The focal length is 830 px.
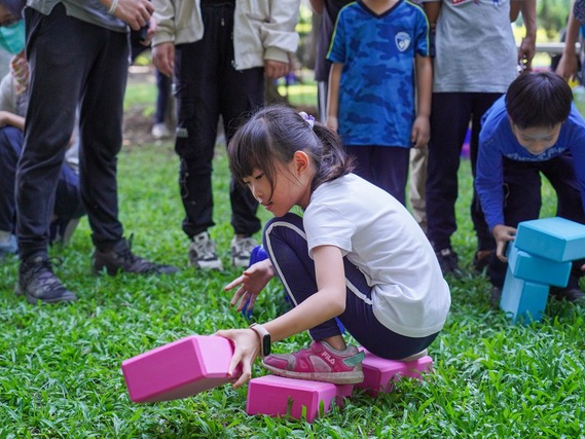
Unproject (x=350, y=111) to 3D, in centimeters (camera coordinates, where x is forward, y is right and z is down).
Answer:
(349, 24, -45)

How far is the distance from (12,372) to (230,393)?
2.23ft

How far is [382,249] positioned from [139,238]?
2.66 meters

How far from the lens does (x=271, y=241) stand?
89.0 inches

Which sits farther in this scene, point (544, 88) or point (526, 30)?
point (526, 30)

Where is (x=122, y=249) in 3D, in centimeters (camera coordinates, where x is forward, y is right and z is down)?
(372, -76, 13)

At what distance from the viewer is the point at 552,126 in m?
2.88

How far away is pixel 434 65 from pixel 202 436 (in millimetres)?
2080

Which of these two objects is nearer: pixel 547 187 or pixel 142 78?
pixel 547 187

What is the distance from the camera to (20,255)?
3.35 meters

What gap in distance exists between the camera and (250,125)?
2159 mm

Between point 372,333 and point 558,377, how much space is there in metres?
0.56

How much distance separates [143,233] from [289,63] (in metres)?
1.56

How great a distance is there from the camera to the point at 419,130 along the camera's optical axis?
351cm

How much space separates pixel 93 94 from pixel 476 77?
1.60 metres

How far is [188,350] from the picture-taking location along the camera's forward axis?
1.87 metres

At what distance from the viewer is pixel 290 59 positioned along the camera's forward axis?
373cm

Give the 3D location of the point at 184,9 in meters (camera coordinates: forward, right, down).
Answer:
(3.48, -0.45, -0.88)

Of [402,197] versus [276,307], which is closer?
[276,307]

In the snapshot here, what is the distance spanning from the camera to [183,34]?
3509 millimetres

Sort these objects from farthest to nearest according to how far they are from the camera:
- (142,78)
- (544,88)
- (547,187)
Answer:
1. (142,78)
2. (547,187)
3. (544,88)

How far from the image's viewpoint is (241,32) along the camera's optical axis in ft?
11.6

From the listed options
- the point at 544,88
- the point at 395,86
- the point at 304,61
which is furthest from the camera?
the point at 304,61
